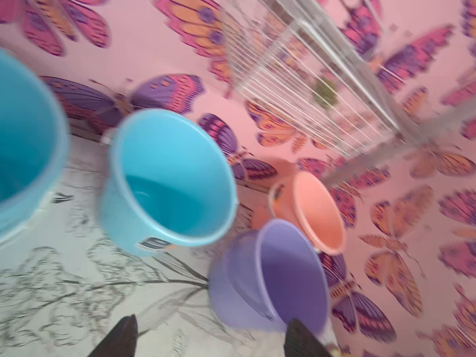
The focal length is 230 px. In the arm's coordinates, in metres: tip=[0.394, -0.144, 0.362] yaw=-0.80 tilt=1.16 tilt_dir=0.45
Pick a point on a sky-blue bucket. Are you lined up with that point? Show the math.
Sky-blue bucket: pixel (190, 174)
Spot straight below the gripper: (68, 354)
Gap right in the picture ≈ 0.103 m
Gap up in the picture ≈ 0.274 m
Picture right, in the arm's axes = (cos(yaw), sin(yaw)) = (cos(-0.80), sin(-0.80)) = (0.697, -0.717)
Picture up, in the arm's axes = (-sin(yaw), cos(yaw)) = (0.717, 0.697)
Move = gap right × picture right + gap up × picture up = 0.103 × (0.697, -0.717) + 0.274 × (0.717, 0.697) = (0.268, 0.117) m
Goal = tip + move = (0.394, -0.144) + (0.268, 0.117) = (0.662, -0.027) m
Length of the move = √(0.268² + 0.117²) = 0.292 m
Lined up (within 0.02 m)? 0.292 ≥ 0.02, so no
